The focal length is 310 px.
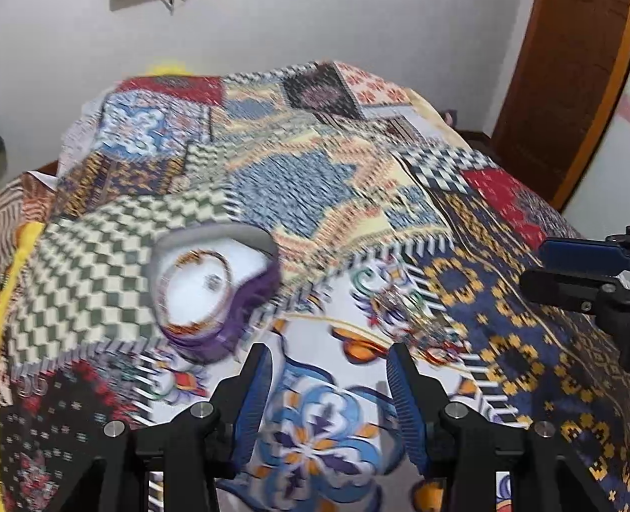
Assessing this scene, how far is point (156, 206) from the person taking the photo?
29.5 centimetres

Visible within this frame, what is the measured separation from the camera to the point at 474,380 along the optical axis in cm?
14.0

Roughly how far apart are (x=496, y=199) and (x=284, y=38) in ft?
4.170

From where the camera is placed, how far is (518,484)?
1.90 inches

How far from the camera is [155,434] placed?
0.068 m

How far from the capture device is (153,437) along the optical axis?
66 mm

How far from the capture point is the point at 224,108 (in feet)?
1.823

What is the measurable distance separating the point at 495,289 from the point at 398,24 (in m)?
1.599

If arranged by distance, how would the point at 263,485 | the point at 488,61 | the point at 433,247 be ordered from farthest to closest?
1. the point at 488,61
2. the point at 433,247
3. the point at 263,485

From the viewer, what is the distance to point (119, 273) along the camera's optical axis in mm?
221

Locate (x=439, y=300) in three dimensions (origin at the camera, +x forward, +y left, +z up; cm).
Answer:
(18.5, -8.0, -2.8)

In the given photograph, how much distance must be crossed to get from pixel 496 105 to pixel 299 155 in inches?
84.66

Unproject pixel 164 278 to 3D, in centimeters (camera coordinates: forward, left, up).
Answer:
(20.2, 10.8, -1.5)

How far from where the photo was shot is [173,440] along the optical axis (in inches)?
2.45

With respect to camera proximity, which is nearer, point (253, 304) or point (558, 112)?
point (253, 304)

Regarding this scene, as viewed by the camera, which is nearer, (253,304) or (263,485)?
(263,485)

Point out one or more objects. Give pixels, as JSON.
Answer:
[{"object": "gold-trimmed bangle", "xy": [202, 285]}]

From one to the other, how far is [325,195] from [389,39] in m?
1.481
